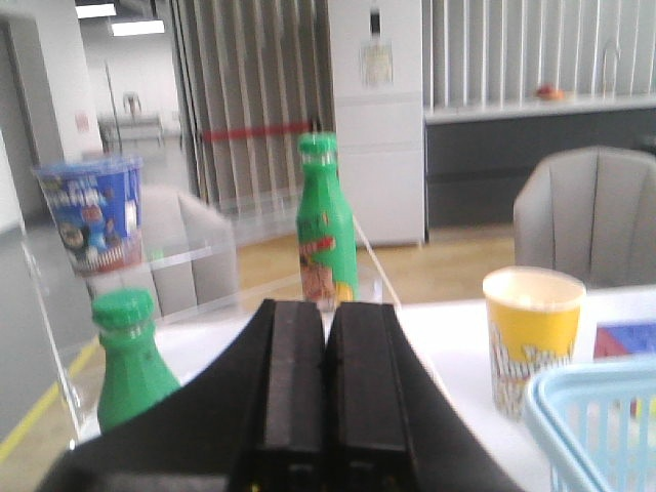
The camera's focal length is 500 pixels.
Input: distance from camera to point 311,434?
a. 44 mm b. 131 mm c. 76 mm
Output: c. 76 mm
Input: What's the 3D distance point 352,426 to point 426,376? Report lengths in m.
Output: 0.020 m
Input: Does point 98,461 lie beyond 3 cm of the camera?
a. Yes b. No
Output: a. Yes
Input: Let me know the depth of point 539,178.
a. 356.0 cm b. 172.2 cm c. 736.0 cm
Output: b. 172.2 cm
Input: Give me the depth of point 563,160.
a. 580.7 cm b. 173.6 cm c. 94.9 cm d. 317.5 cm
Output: b. 173.6 cm
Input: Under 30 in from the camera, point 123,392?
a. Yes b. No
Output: a. Yes
